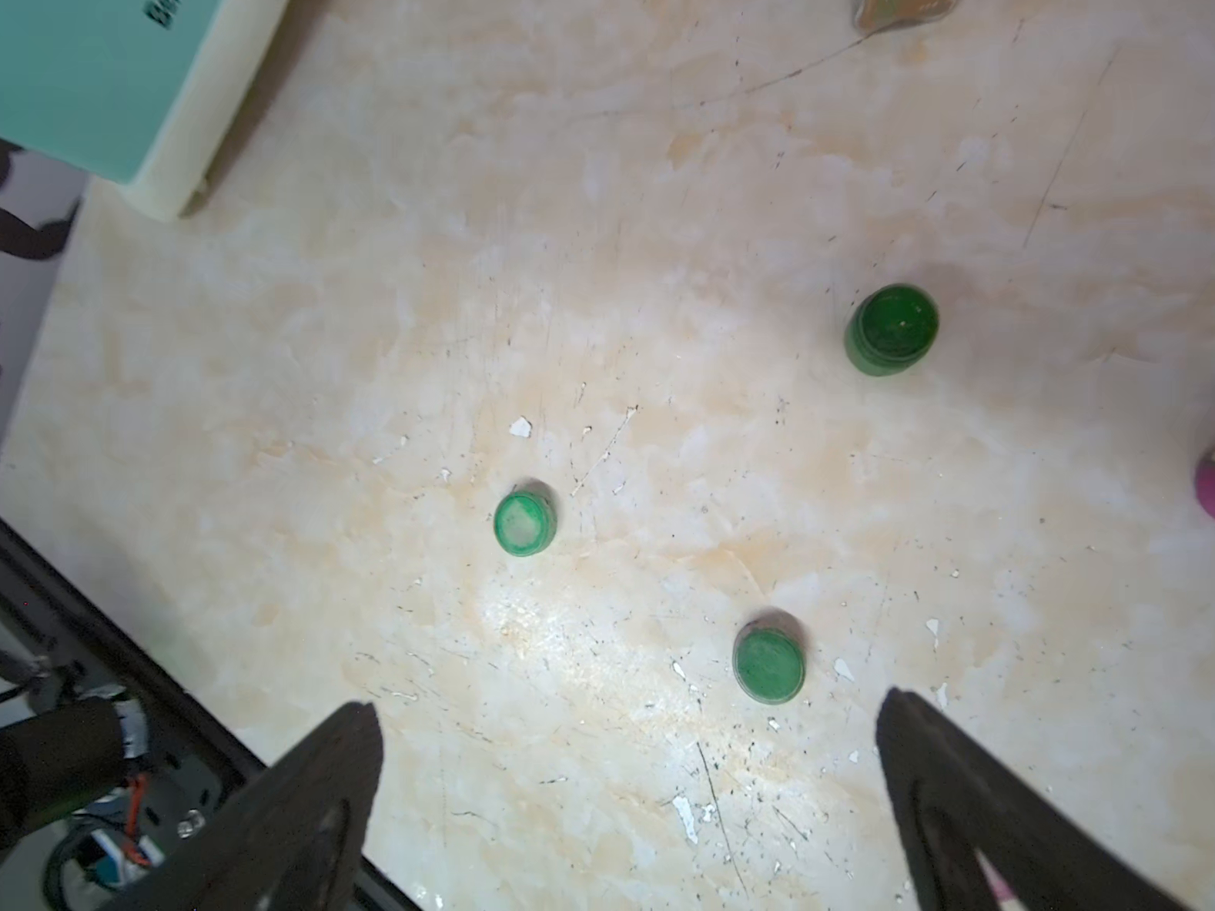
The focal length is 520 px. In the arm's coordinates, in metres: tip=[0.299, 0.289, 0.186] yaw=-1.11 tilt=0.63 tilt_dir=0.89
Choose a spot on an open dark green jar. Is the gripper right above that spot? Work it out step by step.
Open dark green jar: pixel (892, 330)
Where the gripper would land: (727, 579)
Offset right in the picture ≈ 0.072 m
Offset up in the picture ≈ 0.102 m
Picture right, in the arm's axes = (cos(yaw), sin(yaw)) = (cos(-1.11), sin(-1.11)) = (0.445, -0.896)
Picture up, in the arm's axes = (-sin(yaw), cos(yaw)) = (0.896, 0.445)
Move = offset right * picture right + offset up * picture up = 0.072 * (0.445, -0.896) + 0.102 * (0.896, 0.445) = (0.123, -0.019) m
Target = tip + move = (0.299, 0.289) + (0.123, -0.019) = (0.422, 0.270) m
Length of the move = sqrt(0.123^2 + (-0.019)^2) = 0.124 m
Lined up (within 0.02 m)? 0.124 >= 0.02, so no
